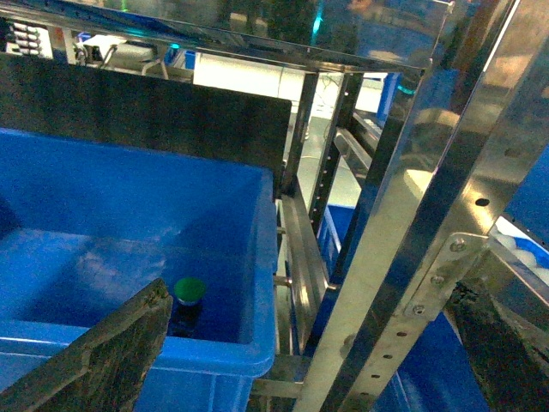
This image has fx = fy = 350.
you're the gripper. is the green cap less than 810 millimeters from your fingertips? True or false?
true
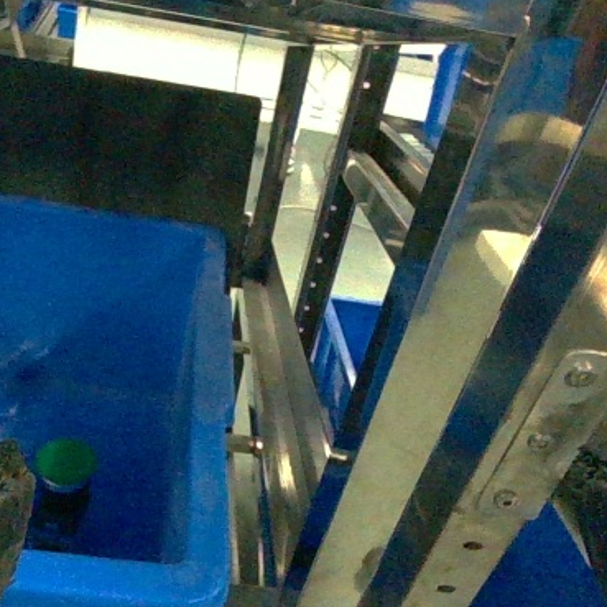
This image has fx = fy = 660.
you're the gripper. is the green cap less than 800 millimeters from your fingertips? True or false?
true
